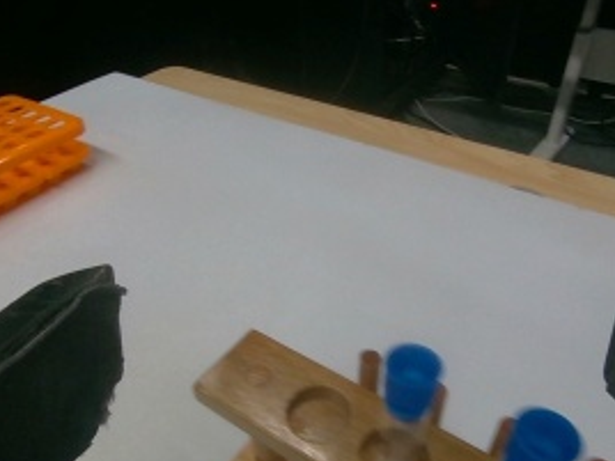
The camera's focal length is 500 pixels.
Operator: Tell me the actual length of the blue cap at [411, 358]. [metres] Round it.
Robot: around 0.02 meters
